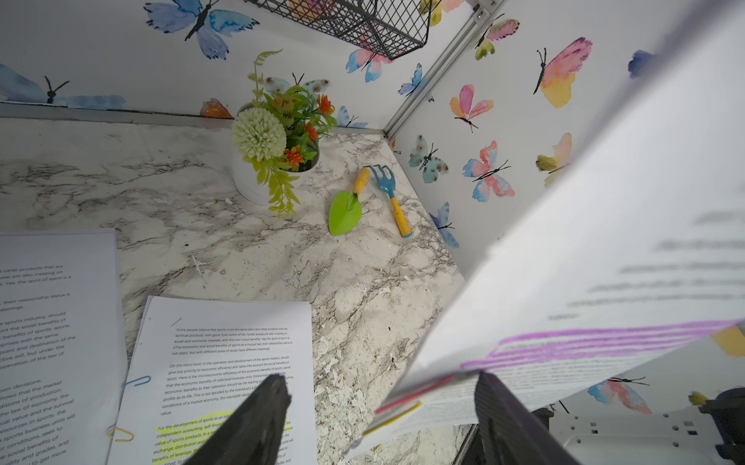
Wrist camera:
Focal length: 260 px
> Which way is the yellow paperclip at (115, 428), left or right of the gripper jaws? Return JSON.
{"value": "left"}
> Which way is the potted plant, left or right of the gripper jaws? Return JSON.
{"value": "left"}
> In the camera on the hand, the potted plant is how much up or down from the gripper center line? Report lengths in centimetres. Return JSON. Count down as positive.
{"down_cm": -5.6}
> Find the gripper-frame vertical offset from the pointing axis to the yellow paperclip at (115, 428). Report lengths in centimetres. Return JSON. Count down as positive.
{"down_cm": 19.0}
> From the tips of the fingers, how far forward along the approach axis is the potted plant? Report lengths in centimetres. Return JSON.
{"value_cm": 31.1}
